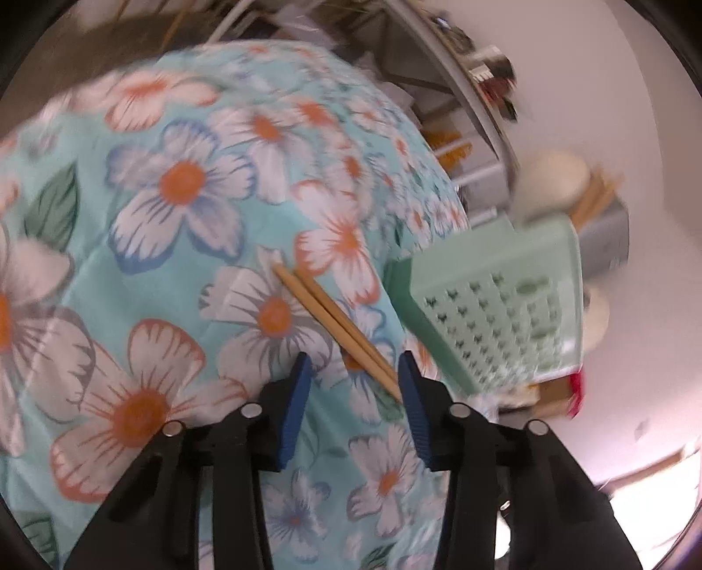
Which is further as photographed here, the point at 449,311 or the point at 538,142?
the point at 538,142

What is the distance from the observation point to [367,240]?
18.0 centimetres

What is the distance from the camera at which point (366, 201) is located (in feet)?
0.59

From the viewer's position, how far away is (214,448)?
6.1 centimetres

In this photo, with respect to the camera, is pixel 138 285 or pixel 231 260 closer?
pixel 138 285

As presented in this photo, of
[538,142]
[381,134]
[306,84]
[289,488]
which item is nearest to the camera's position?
[289,488]

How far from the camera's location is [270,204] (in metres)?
0.12

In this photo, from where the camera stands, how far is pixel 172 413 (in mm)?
66

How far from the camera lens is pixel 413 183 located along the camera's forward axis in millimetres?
293

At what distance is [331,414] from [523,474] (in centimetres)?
8.7

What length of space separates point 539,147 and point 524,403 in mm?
1907

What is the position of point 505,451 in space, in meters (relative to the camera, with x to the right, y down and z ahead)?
(0.046, 0.046, 0.060)

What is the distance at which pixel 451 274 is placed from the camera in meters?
0.17

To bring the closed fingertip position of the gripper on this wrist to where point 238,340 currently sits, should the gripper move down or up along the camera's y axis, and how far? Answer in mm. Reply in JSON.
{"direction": "up", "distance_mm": 19}

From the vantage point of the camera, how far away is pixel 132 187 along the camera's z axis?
0.213 ft

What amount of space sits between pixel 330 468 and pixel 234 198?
0.417 ft

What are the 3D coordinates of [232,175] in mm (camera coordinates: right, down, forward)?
(-51, -52, 101)

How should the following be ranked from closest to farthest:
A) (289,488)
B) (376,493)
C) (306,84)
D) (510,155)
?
(289,488) → (376,493) → (306,84) → (510,155)

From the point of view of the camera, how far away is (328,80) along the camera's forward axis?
21.6 cm

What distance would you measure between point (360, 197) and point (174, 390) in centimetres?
15.5

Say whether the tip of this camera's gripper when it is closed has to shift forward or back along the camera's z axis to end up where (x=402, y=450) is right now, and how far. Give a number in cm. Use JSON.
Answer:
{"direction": "forward", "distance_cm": 2.0}

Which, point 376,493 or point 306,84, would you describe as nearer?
point 376,493

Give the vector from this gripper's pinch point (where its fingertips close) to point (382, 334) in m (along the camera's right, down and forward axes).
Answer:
(0.020, -0.011, 0.031)

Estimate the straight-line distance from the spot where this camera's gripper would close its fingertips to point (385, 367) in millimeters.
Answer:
31

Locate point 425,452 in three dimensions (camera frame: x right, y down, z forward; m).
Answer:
(0.023, 0.048, 0.070)

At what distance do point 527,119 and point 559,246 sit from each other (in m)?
2.19

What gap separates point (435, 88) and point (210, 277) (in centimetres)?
184.0
